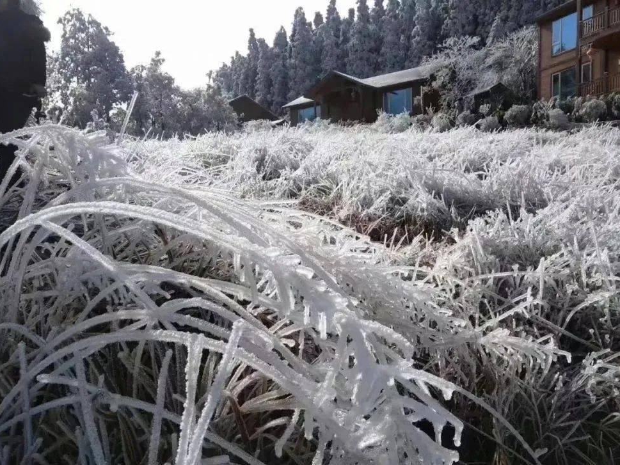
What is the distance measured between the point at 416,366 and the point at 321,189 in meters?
1.34

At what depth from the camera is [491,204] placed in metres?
1.97

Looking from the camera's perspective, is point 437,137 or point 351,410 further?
point 437,137

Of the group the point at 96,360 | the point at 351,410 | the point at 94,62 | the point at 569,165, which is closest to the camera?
the point at 351,410

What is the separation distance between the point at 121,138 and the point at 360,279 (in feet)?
2.68

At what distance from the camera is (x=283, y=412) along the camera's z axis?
2.25ft

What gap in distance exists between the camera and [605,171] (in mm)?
2458

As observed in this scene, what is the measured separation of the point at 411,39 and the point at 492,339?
36.2 m

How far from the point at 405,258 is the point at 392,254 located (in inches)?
3.3

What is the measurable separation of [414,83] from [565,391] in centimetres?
2375

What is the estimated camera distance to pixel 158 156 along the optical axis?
233 centimetres

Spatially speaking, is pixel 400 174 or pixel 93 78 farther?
pixel 93 78

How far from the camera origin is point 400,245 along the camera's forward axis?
1.64 m

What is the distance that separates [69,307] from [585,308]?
3.74 ft

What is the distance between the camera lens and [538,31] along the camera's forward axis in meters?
17.7

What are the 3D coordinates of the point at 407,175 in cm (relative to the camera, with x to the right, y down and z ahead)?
(40, -23, 204)

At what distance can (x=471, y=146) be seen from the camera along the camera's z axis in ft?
9.59

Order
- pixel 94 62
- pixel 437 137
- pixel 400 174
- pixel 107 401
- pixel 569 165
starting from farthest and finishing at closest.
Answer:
pixel 94 62 > pixel 437 137 > pixel 569 165 > pixel 400 174 > pixel 107 401

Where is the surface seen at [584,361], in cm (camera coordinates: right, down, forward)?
(54, 26, 98)

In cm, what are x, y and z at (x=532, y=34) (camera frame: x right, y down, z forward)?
(913, -813, 2035)

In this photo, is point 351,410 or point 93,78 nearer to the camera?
point 351,410

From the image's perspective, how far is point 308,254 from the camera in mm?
634

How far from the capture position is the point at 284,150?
2694mm
